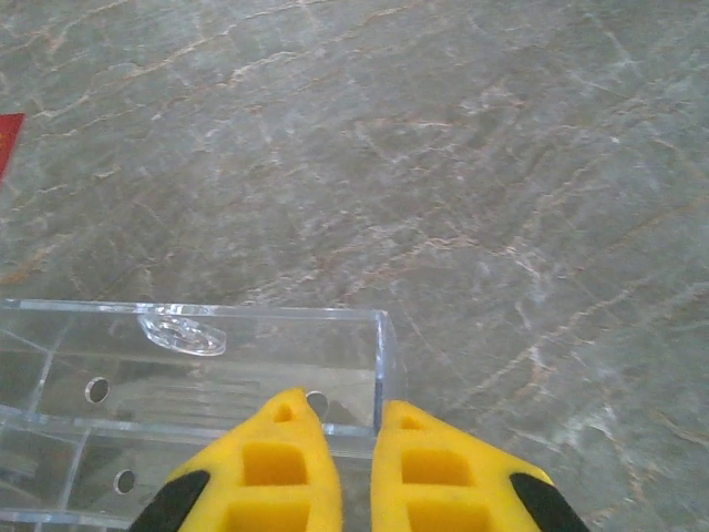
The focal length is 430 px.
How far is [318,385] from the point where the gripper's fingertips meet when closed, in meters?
0.09

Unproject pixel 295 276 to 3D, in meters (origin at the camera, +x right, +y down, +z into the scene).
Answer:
(-0.029, 0.006, 0.197)

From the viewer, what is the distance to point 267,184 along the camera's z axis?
217 millimetres

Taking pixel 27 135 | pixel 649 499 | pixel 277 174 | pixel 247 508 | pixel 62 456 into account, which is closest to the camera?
pixel 247 508

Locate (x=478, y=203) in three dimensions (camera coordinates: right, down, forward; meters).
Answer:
(0.054, -0.027, 0.197)

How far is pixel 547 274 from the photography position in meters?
0.18

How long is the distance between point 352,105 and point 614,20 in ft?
0.47

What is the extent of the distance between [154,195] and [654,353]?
0.24m

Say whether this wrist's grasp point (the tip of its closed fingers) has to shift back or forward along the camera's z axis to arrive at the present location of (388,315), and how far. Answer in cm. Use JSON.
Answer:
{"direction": "forward", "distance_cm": 9.1}

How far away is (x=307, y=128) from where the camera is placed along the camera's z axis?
0.23m

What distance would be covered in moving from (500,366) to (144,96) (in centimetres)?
24.3

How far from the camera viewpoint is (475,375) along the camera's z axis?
0.557 feet

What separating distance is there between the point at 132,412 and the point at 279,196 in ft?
0.38

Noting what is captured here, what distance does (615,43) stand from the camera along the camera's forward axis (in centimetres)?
22.0

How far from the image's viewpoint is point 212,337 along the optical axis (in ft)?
0.60

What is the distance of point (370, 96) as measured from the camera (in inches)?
9.02

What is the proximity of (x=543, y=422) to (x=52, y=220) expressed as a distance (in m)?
0.26

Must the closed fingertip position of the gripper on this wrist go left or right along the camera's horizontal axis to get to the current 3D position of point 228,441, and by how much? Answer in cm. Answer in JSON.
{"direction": "left", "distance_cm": 2.2}

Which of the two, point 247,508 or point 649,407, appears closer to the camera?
point 247,508

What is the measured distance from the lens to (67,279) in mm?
213

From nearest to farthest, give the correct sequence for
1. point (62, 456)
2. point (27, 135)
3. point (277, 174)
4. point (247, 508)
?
point (247, 508) → point (62, 456) → point (277, 174) → point (27, 135)

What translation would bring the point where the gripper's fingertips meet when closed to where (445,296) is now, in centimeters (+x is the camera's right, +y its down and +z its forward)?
(3.6, -2.1, 9.0)

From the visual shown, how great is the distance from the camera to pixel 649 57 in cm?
21.4

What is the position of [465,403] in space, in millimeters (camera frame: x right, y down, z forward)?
(41, 55, 167)

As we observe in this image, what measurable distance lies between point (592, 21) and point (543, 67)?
4.0 cm

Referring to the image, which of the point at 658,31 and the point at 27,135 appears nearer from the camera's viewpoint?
the point at 658,31
